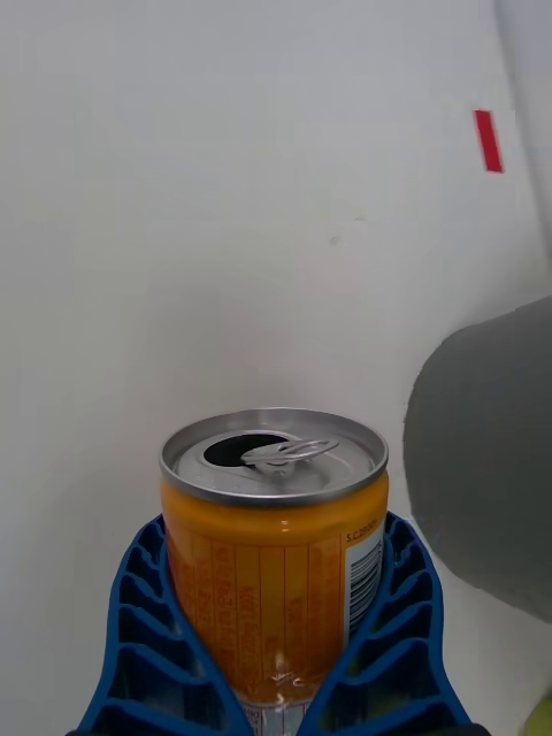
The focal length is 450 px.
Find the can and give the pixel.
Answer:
[274, 552]

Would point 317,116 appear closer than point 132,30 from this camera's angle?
No

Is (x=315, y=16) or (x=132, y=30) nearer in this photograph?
(x=132, y=30)

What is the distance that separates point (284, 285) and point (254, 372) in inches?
1.88

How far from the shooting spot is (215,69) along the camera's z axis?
0.229 m

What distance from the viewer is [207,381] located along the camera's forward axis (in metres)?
0.200

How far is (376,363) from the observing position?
24.5cm

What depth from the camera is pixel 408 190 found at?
10.98 inches

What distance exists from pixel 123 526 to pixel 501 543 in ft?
0.507

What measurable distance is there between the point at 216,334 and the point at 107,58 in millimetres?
136

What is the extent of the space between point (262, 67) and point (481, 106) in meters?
0.181

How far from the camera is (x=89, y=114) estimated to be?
0.642ft

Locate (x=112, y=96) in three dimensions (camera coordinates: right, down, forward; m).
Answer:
(-0.073, -0.123, 0.202)

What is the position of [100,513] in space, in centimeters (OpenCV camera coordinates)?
(-6.7, 5.6, 17.2)

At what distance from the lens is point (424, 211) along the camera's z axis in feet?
0.926

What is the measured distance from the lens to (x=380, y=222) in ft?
0.863

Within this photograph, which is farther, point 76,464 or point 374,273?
point 374,273

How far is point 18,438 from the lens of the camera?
164mm
